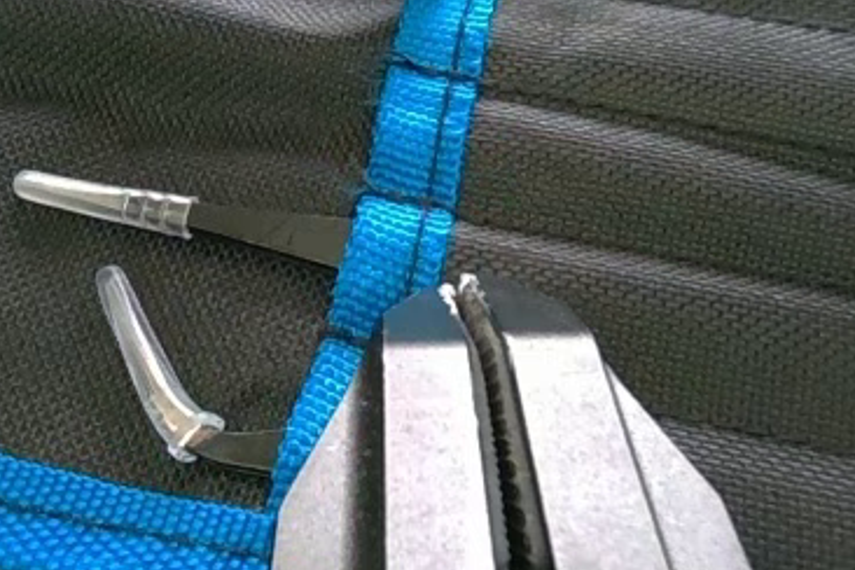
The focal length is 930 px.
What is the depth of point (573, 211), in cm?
11.9
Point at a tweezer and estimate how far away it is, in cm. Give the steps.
Pixel: (311, 239)
Opposite edges: (15, 193), (345, 243)
Span in the image = sqrt((345 - 15)**2 + (243 - 193)**2) = 334 px
Physical span ~ 4.4 cm
Depth = focal length * physical span / span in the image = 930 * 4.4 / 334 = 12.3 cm
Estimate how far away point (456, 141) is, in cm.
12.1
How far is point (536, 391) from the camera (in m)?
0.071
